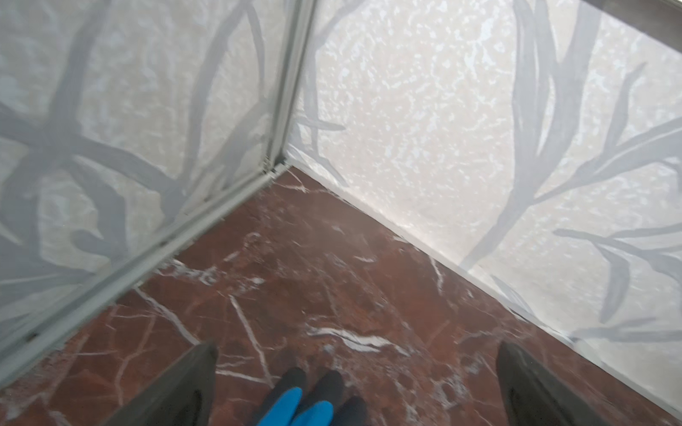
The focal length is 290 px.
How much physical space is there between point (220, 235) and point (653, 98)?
51.2cm

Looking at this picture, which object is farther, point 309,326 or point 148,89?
point 309,326

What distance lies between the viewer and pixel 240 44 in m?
0.340

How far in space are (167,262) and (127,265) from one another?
70mm

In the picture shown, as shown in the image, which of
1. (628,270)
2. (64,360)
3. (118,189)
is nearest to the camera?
(64,360)

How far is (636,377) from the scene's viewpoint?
0.457m

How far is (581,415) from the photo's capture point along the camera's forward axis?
63 mm

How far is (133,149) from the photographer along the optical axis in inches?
11.64

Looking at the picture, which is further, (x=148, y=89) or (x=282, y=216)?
(x=282, y=216)

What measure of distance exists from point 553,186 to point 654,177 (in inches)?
3.95

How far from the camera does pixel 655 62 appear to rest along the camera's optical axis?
27.3cm

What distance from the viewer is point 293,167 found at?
1.625 ft

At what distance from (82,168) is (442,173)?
0.422m

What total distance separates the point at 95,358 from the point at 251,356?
0.405ft

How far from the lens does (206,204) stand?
0.450 m

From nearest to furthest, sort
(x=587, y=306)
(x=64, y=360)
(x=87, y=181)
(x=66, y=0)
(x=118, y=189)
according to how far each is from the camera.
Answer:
(x=66, y=0)
(x=64, y=360)
(x=87, y=181)
(x=118, y=189)
(x=587, y=306)

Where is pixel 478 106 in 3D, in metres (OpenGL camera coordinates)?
(0.183, 0.132, -0.363)

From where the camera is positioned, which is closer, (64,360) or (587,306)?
(64,360)

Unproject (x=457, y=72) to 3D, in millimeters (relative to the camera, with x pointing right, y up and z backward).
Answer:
(151, 170, -353)

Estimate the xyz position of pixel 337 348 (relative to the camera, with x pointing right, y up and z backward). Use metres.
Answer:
(-0.003, -0.138, -0.323)

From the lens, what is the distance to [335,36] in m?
0.394

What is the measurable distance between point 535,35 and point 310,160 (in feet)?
1.204

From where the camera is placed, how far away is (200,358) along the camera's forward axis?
0.091 m
